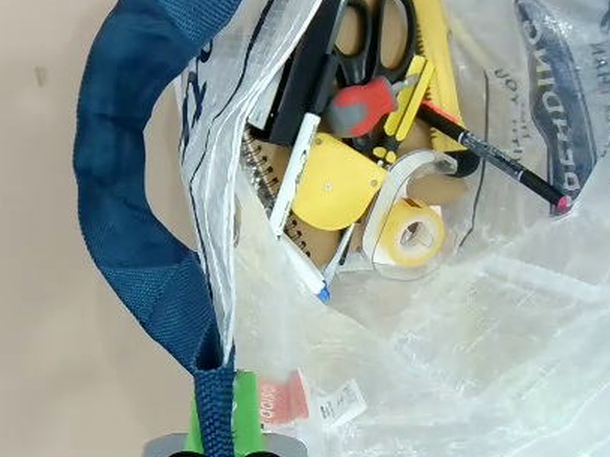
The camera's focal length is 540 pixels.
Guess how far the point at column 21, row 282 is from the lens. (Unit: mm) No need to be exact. 333 millimeters
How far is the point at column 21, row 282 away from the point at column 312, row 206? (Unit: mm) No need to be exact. 204 millimeters
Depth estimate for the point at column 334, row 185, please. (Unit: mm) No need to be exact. 349 millimeters
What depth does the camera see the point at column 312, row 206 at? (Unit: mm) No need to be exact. 351 millimeters
